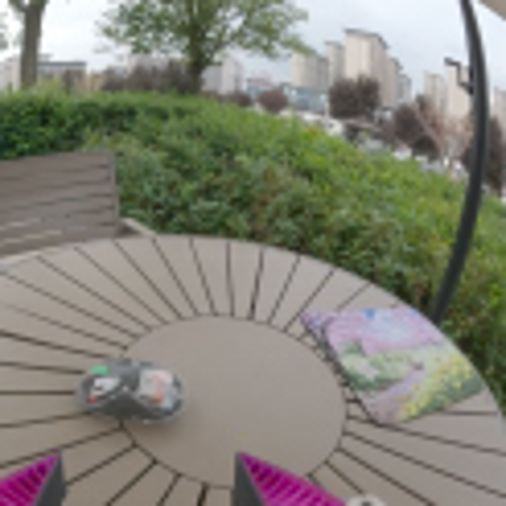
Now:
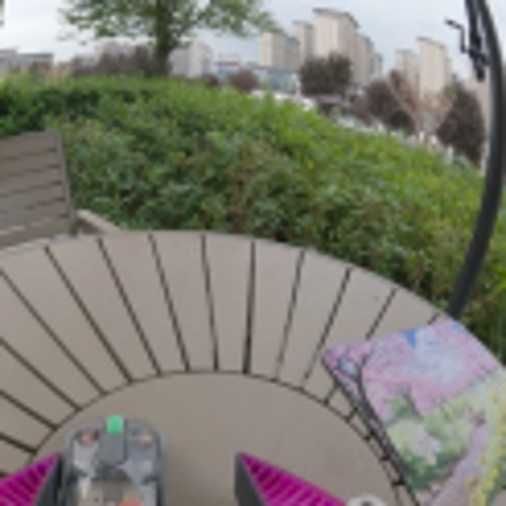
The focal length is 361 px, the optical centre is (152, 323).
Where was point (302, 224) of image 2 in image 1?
[317, 242]
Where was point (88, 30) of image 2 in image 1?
[125, 46]
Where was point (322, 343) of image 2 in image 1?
[302, 310]
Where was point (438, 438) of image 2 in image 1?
[378, 369]
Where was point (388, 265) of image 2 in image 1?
[391, 281]
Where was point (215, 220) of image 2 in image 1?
[240, 234]
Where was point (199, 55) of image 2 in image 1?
[231, 72]
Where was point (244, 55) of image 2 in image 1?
[275, 75]
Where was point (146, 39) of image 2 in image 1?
[179, 55]
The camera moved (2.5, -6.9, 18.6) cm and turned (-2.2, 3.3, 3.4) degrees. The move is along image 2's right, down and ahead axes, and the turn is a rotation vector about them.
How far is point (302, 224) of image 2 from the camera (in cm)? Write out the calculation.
Same point in image 1: (317, 242)
Lens distortion: too large to triangulate
Estimated depth ≈ 159.0 cm
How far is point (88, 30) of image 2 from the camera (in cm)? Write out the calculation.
Same point in image 1: (125, 46)
Lens distortion: too large to triangulate
Estimated depth ≈ 426.0 cm
